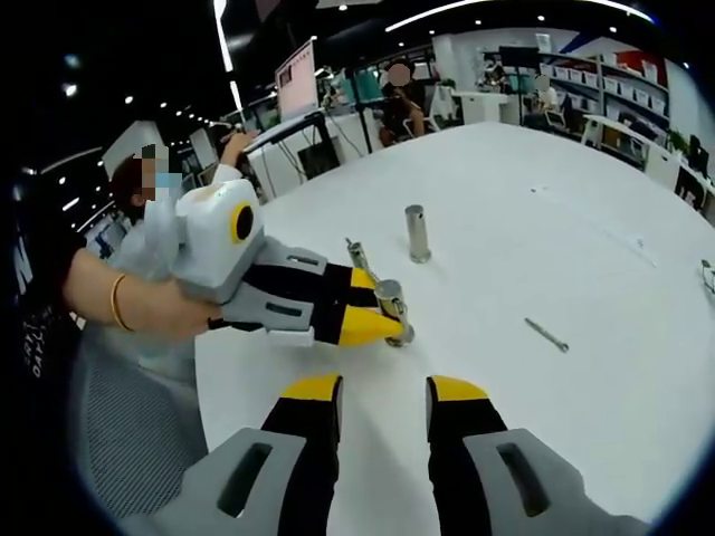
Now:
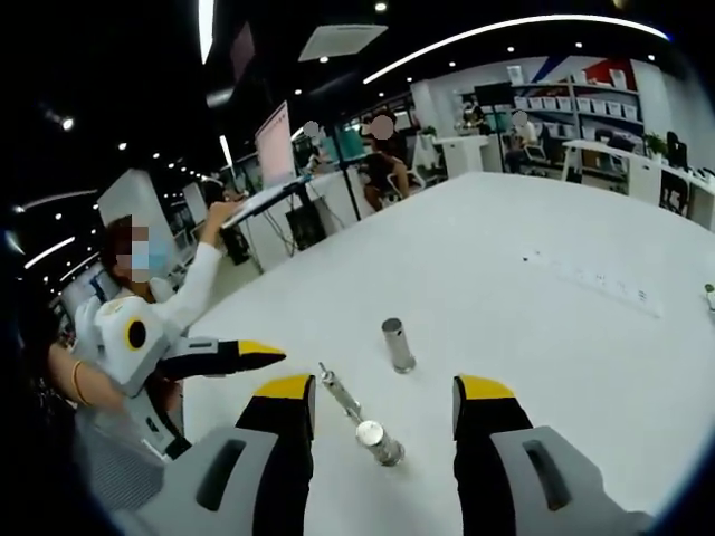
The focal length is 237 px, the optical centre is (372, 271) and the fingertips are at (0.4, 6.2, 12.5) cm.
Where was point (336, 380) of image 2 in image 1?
[362, 250]
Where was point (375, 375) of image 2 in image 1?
[393, 261]
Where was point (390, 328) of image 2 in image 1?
[412, 211]
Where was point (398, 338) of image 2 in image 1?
[418, 221]
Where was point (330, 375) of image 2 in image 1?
[356, 246]
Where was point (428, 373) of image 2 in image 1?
[441, 269]
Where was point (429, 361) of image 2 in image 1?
[443, 260]
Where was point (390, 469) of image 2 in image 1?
[398, 349]
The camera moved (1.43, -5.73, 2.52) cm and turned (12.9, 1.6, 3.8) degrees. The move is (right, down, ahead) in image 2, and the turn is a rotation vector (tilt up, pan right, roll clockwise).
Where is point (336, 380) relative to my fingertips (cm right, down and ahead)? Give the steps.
Same point in image 1: (362, 250)
Lens distortion: too large to triangulate
Depth by eye ≈ 18.0 cm
Right of the camera ≈ -3.0 cm
Down from the camera ≈ 9.0 cm
From the fingertips = (right, down, depth) − fingertips = (-3.0, 9.0, 18.0) − (0.4, 6.2, 12.5) = (-3.4, 2.8, 5.5) cm
Between the fingers? no
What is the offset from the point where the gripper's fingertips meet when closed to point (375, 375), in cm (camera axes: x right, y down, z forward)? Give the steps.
Same point in image 1: (393, 261)
Lens distortion: too large to triangulate
Depth by eye ≈ 24.0 cm
Right of the camera ≈ 0.3 cm
Down from the camera ≈ 11.3 cm
From the fingertips = (right, down, depth) − fingertips = (0.3, 11.3, 24.0) − (0.4, 6.2, 12.5) = (-0.1, 5.1, 11.5) cm
Between the fingers? no
